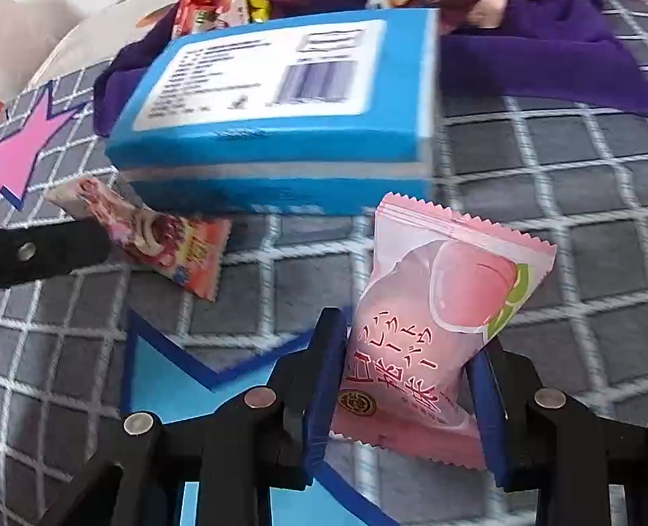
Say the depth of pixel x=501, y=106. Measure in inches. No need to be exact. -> 8in
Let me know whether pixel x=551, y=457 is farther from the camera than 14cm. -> Nope
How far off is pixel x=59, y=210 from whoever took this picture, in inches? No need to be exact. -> 10in
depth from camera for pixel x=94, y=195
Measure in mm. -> 201mm
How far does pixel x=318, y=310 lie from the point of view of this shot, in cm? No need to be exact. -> 17cm
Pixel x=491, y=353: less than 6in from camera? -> Yep
